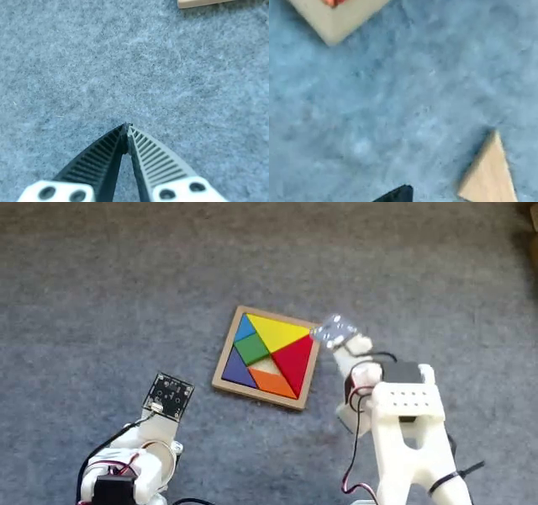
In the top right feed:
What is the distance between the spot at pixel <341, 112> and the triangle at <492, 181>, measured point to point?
Roughly 7.0 centimetres.

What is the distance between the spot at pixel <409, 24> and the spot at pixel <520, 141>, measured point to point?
Roughly 6.7 centimetres.

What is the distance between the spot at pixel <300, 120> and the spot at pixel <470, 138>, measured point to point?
Roughly 7.1 centimetres.

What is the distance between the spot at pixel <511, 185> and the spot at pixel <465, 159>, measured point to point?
Roughly 2.3 centimetres.

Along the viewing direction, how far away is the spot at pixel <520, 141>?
Its depth is about 14.9 centimetres.

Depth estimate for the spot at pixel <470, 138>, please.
That's 14.9 centimetres.

